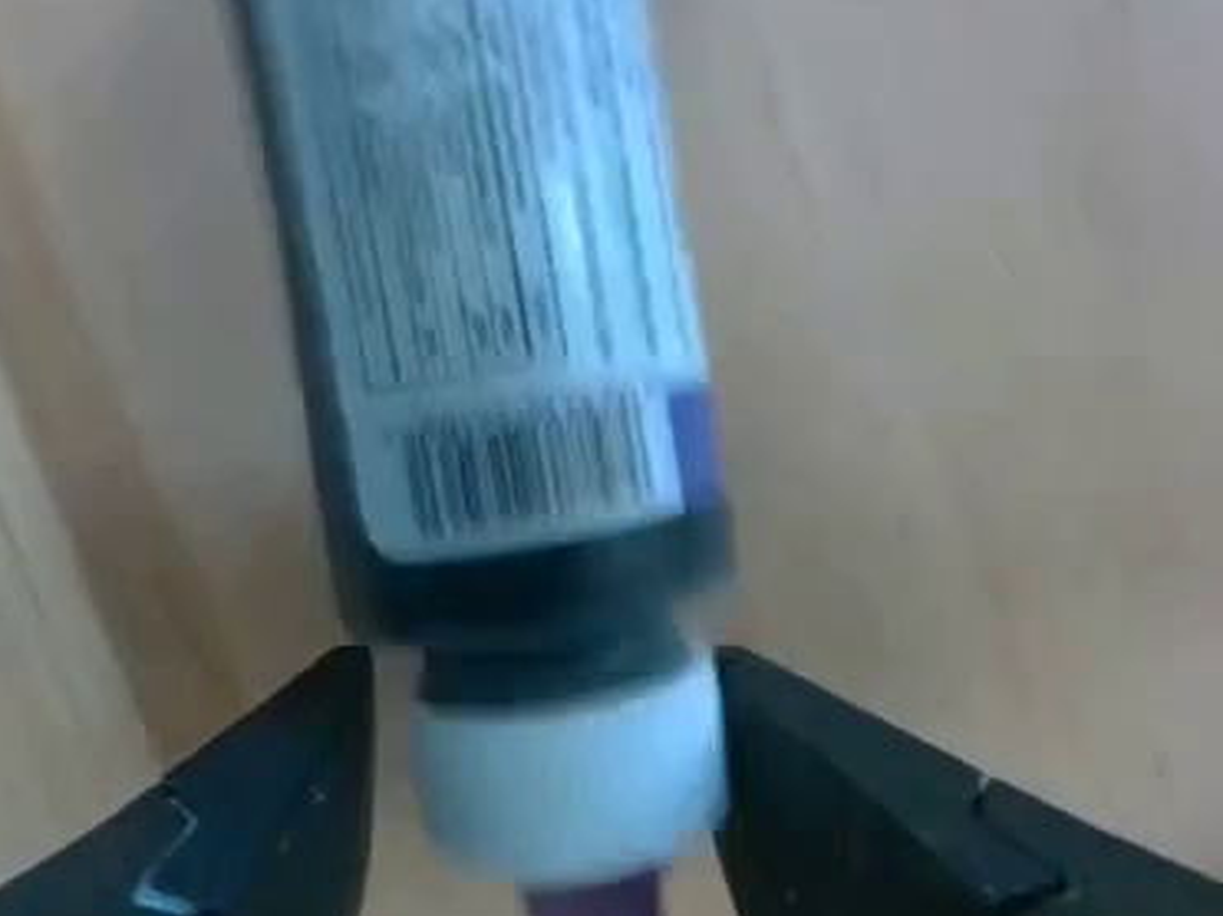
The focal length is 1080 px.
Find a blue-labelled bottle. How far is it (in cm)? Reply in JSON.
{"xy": [449, 47], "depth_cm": 7.5}
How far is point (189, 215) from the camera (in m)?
0.111
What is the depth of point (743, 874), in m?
0.093
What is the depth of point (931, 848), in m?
0.065
